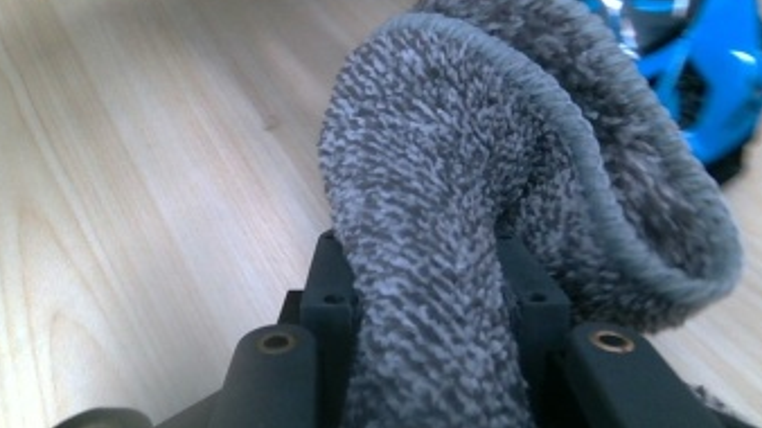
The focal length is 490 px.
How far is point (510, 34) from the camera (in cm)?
8.7
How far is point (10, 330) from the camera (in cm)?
13.8
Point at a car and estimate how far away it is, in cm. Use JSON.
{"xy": [681, 14], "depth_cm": 12.0}
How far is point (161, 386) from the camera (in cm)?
12.5
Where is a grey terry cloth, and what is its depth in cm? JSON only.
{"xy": [499, 131], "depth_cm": 8.5}
